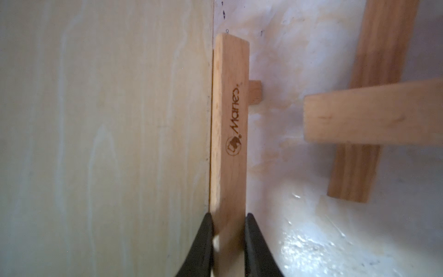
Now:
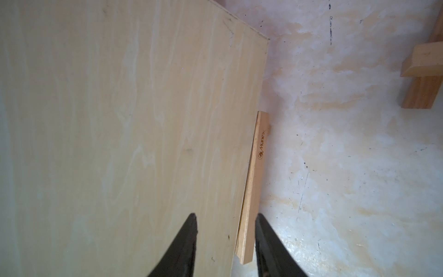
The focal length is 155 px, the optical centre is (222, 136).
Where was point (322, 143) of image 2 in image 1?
hidden
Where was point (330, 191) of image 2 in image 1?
out of view
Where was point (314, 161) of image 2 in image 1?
hidden
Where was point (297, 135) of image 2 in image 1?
hidden
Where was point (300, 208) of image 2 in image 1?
out of view
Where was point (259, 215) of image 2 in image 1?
on the gripper
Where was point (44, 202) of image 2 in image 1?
out of view
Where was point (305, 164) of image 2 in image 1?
hidden
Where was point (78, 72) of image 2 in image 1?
out of view
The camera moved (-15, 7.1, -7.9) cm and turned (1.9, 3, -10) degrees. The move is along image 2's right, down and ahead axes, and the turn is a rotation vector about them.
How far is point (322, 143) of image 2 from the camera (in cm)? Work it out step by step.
Same point in image 1: hidden, so can't triangulate
Depth ≈ 22.0 cm
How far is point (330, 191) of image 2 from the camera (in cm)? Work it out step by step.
Same point in image 1: out of view, so can't triangulate
Depth ≈ 21.0 cm
